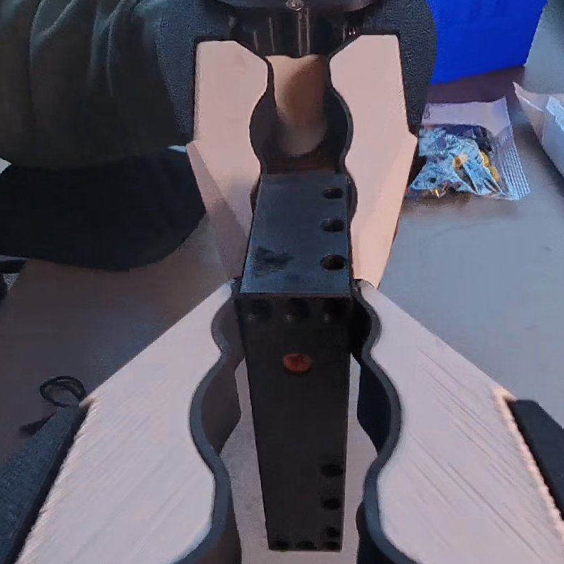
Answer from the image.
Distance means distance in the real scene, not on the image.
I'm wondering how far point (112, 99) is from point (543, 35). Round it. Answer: roughly 17 inches
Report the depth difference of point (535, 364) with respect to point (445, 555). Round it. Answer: It's 9 inches farther away.
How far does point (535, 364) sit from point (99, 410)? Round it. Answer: Looks like 10 inches.
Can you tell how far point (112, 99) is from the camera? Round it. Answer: Depth: 15 inches.
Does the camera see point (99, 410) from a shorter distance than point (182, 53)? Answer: yes
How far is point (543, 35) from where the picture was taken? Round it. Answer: 23 inches from the camera.
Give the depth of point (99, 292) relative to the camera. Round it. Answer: Approximately 15 inches.
